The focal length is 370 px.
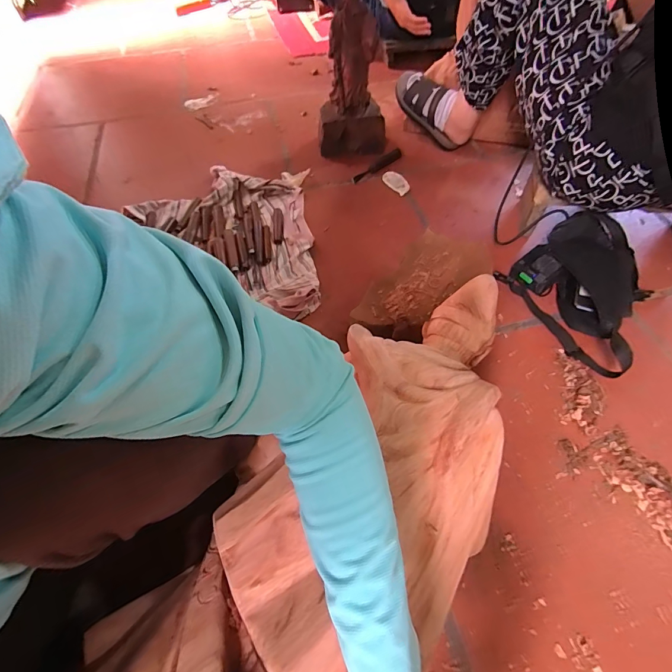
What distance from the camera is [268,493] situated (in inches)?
11.46

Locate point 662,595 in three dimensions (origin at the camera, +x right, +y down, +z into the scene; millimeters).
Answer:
(401, 320, 453)

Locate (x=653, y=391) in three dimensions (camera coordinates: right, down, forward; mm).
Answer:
(524, 92, 609)

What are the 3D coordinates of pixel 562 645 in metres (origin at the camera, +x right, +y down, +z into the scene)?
(0.262, 0.359, 0.425)

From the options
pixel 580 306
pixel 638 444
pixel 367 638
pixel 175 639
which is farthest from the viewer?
pixel 580 306

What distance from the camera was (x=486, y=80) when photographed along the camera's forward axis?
0.852 meters

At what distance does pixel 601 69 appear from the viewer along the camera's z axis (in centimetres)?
60.6

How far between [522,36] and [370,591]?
0.907 m

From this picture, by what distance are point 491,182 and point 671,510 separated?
31.27 inches

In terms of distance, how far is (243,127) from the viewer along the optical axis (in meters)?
1.142

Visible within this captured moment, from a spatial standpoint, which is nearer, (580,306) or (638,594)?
(638,594)

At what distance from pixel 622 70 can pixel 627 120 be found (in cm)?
8.0

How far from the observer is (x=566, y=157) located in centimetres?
63.9

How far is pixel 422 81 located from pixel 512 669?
1.237 m

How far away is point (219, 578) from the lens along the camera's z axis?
30.5cm

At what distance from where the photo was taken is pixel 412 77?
101.3 centimetres

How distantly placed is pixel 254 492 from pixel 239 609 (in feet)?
0.272

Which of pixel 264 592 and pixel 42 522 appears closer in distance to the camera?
pixel 42 522

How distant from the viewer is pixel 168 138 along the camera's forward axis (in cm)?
121.4

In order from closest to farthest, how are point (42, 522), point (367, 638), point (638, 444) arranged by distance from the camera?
point (42, 522) → point (367, 638) → point (638, 444)

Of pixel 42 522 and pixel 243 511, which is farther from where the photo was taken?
pixel 243 511

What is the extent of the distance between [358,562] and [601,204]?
73.9cm

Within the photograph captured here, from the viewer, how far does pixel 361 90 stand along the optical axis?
0.927 m
